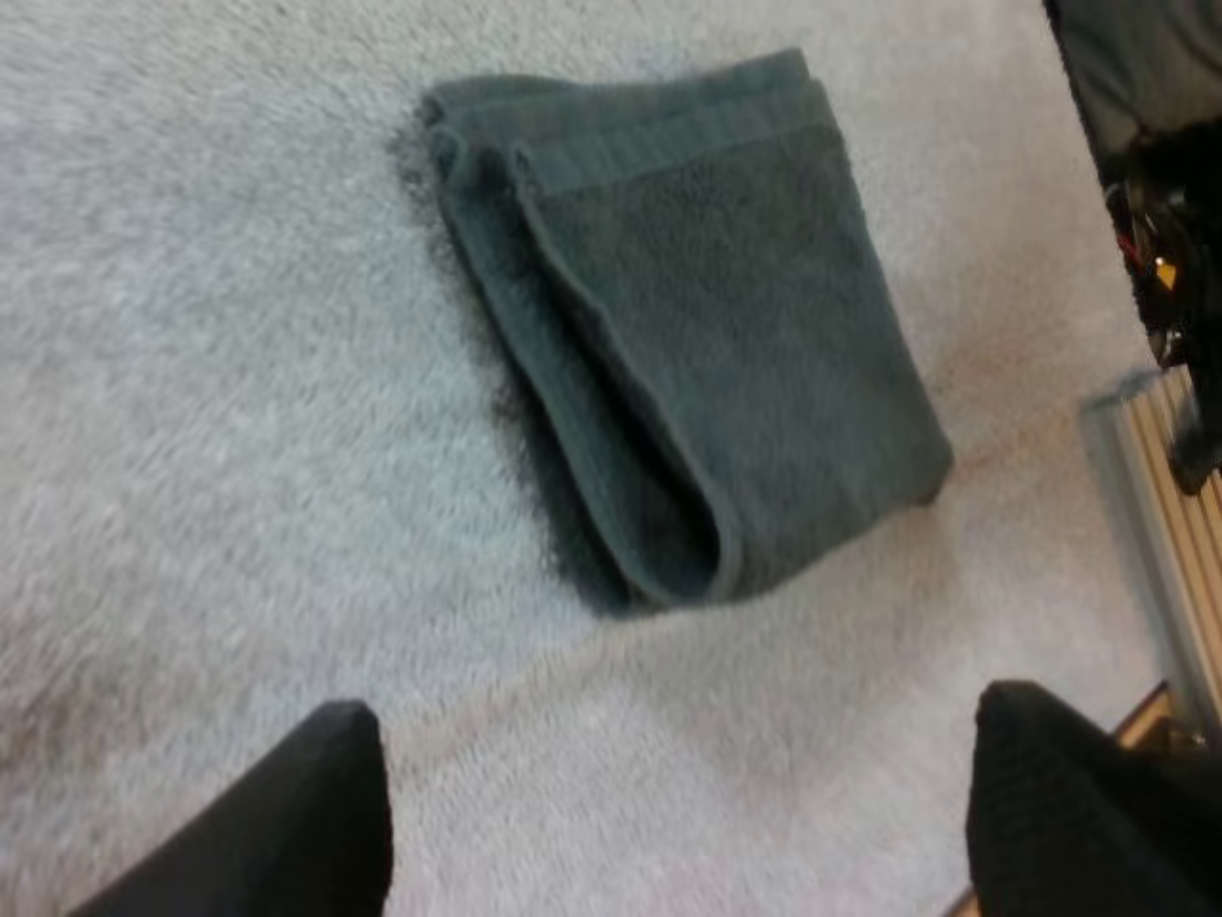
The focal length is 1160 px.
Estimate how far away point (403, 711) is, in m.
0.260
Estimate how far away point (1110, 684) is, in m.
0.476
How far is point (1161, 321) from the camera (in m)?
1.145
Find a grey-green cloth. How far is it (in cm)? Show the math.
Location: (663, 243)
Edge pixels: (611, 87), (783, 578)
Apparent span = sqrt((783 - 611)^2 + (578 - 87)^2) = 520 px
Actual span ≈ 15.0 cm
Distance from the camera = focal length * actual span / apparent span = 1160 * 15.0 / 520 = 33.5 cm
